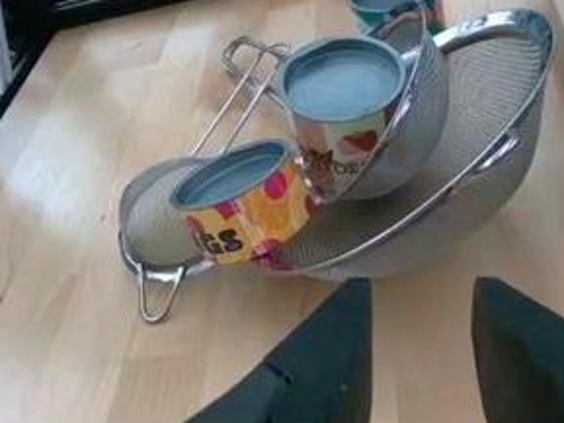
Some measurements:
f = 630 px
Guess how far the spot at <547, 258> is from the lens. The spot at <547, 258> sits about 29.9 centimetres away.
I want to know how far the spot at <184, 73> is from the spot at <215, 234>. About 27.3 centimetres.
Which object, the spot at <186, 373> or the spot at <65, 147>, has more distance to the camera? That's the spot at <65, 147>.
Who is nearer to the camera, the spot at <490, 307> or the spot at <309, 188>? That's the spot at <490, 307>.
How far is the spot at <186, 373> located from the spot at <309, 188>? Just about 11.0 centimetres.
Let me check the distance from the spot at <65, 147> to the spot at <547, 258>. It comes to 37.0 centimetres.
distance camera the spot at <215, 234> Maybe 30.3 centimetres.
